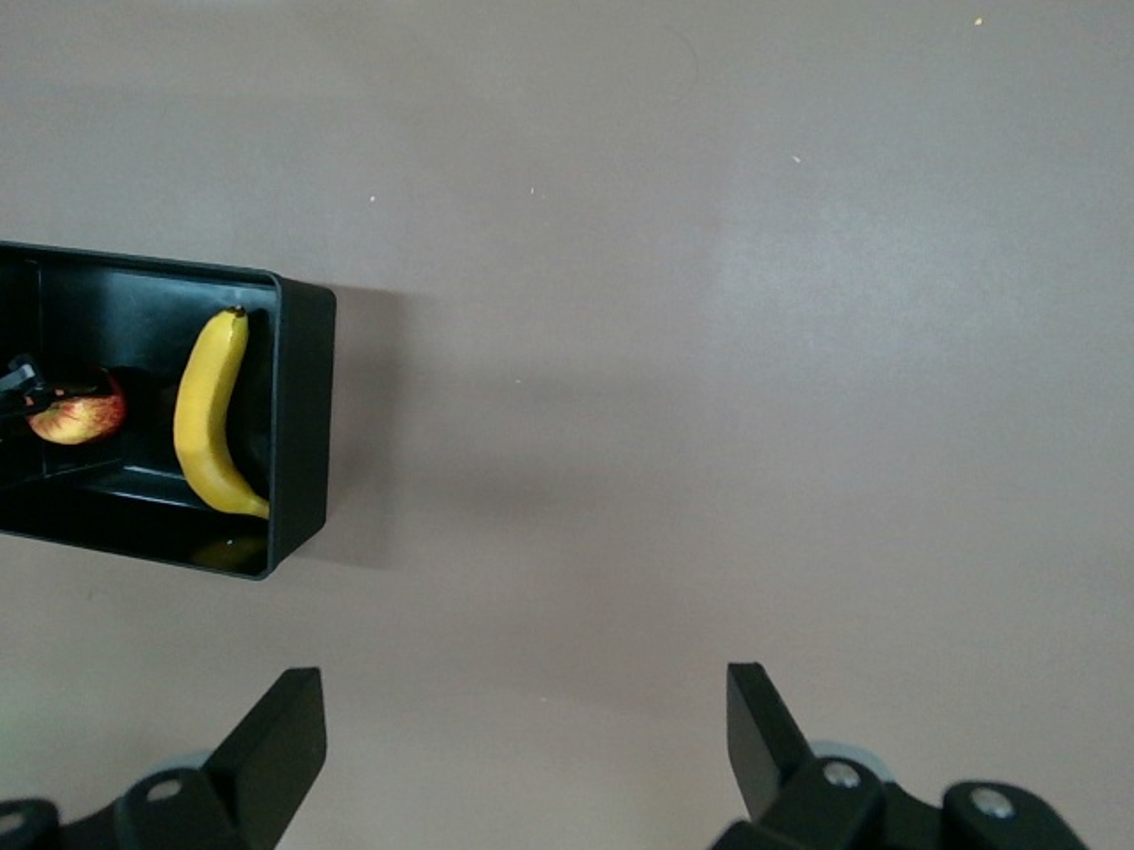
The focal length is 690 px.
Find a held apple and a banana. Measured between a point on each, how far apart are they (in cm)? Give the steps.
Held apple: pixel (75, 413), depth ≈ 59.1 cm
Banana: pixel (213, 434), depth ≈ 58.7 cm
Offset across the image ≈ 12.5 cm
Depth offset = 59.1 - 58.7 = 0.4 cm
Distance = √(offset across the image² + depth offset²) = √(12.5² + 0.4²) = 12.5 cm
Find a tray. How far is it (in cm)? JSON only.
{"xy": [298, 425], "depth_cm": 54.9}
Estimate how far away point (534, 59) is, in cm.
53.9
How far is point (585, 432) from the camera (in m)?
0.58
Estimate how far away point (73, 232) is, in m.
0.63
